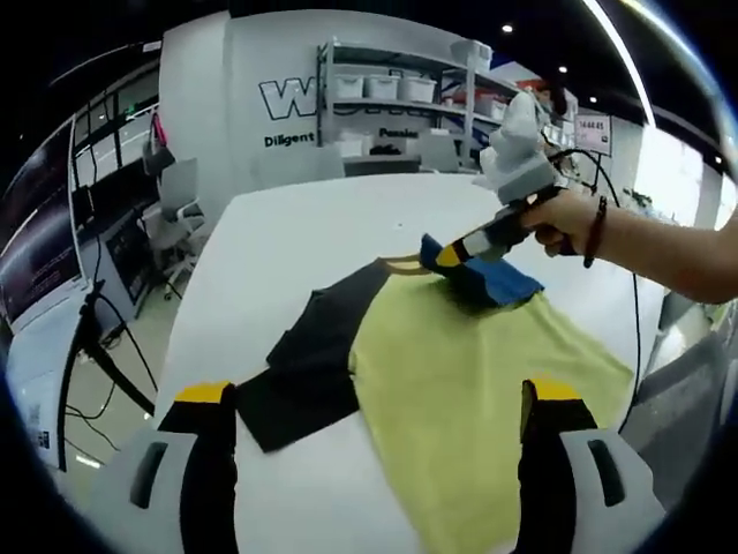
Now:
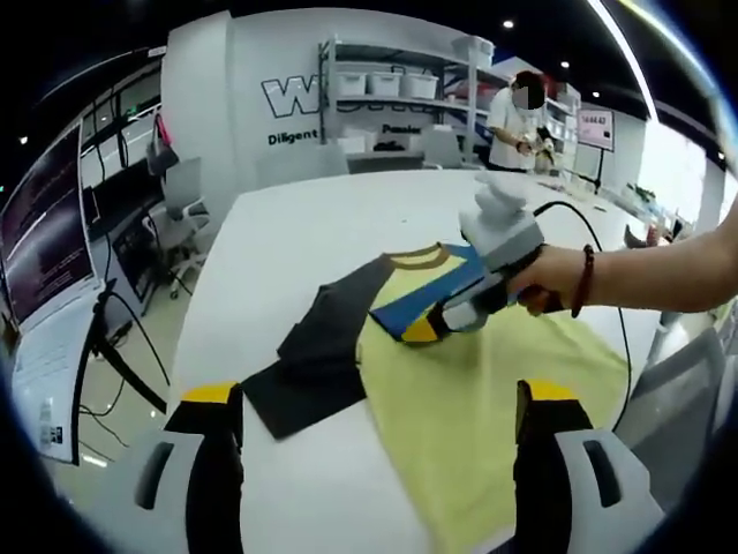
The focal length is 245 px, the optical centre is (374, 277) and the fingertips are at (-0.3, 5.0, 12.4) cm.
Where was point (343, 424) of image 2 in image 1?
[336, 436]
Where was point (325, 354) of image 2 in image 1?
[317, 363]
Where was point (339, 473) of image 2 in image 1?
[333, 487]
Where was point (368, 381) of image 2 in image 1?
[362, 392]
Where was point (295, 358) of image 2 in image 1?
[286, 366]
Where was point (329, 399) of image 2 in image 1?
[321, 411]
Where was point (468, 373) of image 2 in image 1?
[467, 381]
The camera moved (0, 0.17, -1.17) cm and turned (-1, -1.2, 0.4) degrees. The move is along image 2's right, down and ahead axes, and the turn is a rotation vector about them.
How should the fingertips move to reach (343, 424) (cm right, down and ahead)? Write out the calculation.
Same point in image 1: (336, 436)
Lens distortion: too large to triangulate
Depth ≈ 20.6 cm
Right of the camera ≈ -3.1 cm
Down from the camera ≈ 14.3 cm
From the fingertips = (right, down, depth) - fingertips = (-3.1, 14.3, 20.6) - (-0.3, 5.0, 12.4) = (-2.8, 9.3, 8.2) cm
Would closing now pinch that exact spot? no
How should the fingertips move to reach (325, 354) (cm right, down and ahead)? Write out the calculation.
Same point in image 1: (317, 363)
Lens distortion: small
With the camera's turn undone = (317, 363) rotated by (1, 1.2, -0.4) degrees = (323, 358)
Disparity in y = 358 - 354 = 4 px, too small to triangulate
Depth ≈ 26.8 cm
Right of the camera ≈ -5.6 cm
Down from the camera ≈ 8.9 cm
From the fingertips = (right, down, depth) - fingertips = (-5.6, 8.9, 26.8) - (-0.3, 5.0, 12.4) = (-5.3, 3.9, 14.4) cm
Would closing now pinch that exact spot? no
